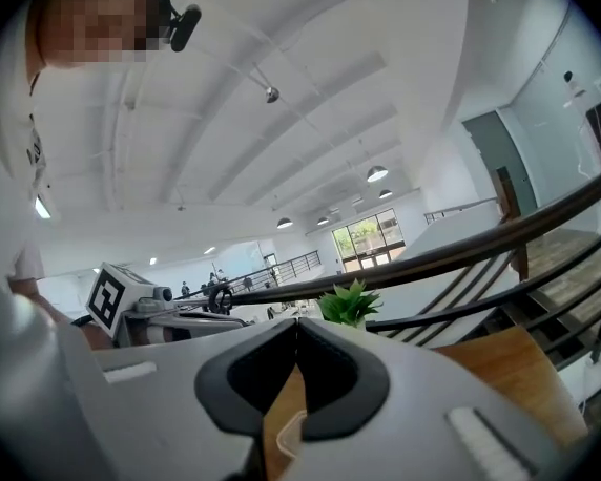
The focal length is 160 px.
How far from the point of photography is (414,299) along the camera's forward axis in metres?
1.655

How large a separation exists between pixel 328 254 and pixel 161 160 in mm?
6043

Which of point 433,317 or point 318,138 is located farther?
point 318,138

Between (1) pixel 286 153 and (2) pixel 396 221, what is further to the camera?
(2) pixel 396 221

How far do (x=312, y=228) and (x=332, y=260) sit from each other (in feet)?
5.105

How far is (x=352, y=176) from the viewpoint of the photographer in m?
5.768

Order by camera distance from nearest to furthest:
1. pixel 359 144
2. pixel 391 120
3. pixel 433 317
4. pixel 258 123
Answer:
pixel 433 317 < pixel 258 123 < pixel 391 120 < pixel 359 144

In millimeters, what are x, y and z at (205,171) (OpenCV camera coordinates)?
(-2424, -1763, 3521)

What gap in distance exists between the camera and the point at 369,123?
3397mm

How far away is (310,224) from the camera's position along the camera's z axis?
6.490 m

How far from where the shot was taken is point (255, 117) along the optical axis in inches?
102.02

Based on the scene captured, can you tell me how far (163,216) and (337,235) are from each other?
19.845 ft

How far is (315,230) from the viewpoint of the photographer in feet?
21.157

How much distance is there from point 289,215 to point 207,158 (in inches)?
147.53

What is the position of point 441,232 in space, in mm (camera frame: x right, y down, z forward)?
(1616, -92, 1469)

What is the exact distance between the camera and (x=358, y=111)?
3.053 m

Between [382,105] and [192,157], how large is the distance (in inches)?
177.05

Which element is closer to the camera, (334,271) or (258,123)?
(258,123)

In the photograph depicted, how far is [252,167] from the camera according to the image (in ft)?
13.514

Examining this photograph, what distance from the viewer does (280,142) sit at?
11.453ft

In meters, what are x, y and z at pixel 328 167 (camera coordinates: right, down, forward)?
(0.950, -2.491, 5.102)

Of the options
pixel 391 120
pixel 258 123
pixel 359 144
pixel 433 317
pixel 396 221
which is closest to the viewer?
pixel 433 317

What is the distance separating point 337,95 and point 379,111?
4.815 feet
